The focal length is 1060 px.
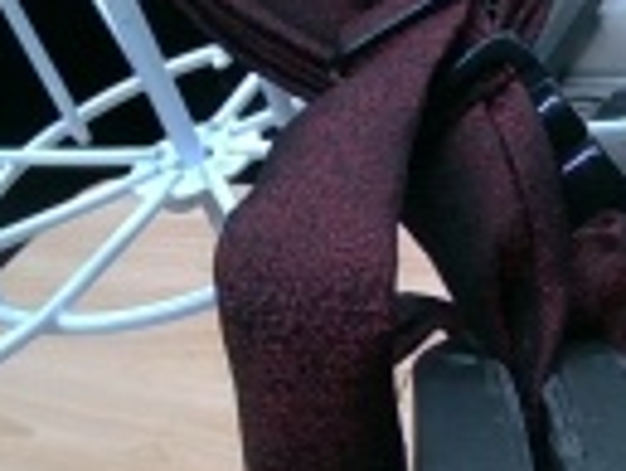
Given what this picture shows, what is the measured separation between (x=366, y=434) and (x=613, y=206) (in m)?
0.04

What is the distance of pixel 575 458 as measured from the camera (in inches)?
3.18

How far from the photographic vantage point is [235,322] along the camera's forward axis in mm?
91

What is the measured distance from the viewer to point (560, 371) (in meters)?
0.10

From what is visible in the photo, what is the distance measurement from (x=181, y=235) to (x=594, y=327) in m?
0.51

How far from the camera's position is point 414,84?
102 mm

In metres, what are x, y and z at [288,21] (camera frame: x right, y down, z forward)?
(-0.002, -0.023, 0.119)

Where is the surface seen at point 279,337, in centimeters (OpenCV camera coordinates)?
(-0.3, 0.9, 8.9)

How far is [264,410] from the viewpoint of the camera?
0.304 feet

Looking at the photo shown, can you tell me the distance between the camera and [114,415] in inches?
19.58

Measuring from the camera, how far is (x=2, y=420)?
52.6 cm

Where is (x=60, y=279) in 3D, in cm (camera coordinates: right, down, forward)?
(-14.1, 2.7, 62.0)

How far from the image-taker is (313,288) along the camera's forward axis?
88mm

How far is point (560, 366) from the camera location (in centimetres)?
9.8
